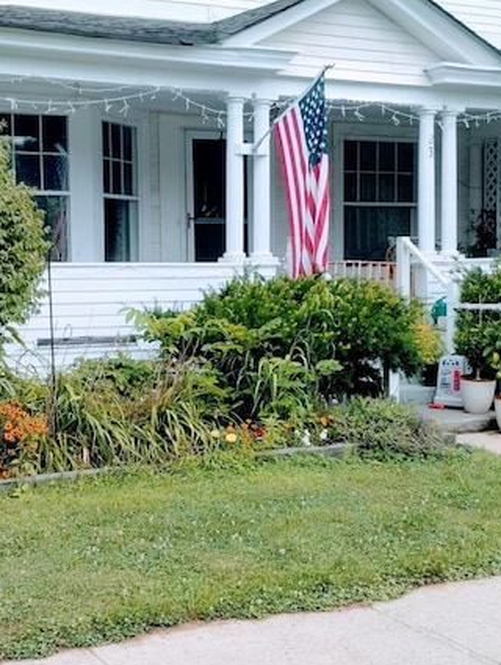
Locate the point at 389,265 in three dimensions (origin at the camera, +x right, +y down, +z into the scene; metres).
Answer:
(1.57, -0.76, 11.79)

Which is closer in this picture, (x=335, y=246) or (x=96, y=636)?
(x=96, y=636)

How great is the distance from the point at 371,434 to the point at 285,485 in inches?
54.2

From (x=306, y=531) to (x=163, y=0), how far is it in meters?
8.50

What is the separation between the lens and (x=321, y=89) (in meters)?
9.38

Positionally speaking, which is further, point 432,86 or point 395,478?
point 432,86

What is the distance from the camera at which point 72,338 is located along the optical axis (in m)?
10.0

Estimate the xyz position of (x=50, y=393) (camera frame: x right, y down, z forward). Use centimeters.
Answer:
(-145, 44, 748)

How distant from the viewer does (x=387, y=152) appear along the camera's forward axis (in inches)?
594

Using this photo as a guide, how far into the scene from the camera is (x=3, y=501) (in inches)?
249

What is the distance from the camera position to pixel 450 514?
622 cm

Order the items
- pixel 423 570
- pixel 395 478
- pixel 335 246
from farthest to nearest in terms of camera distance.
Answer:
pixel 335 246 > pixel 395 478 > pixel 423 570

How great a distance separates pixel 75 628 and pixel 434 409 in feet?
19.8

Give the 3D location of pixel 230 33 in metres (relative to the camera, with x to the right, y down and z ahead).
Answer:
(-0.21, -3.15, 10.90)

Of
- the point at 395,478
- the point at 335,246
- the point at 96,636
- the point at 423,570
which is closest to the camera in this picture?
the point at 96,636

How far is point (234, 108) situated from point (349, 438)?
4.66 m

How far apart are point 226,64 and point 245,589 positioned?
735 centimetres

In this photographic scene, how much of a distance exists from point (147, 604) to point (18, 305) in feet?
9.59

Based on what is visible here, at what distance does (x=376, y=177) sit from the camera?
15.0m

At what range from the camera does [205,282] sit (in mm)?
10783

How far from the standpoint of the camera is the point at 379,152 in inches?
591

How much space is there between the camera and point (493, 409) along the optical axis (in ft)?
31.3

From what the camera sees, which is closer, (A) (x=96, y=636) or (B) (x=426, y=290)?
(A) (x=96, y=636)
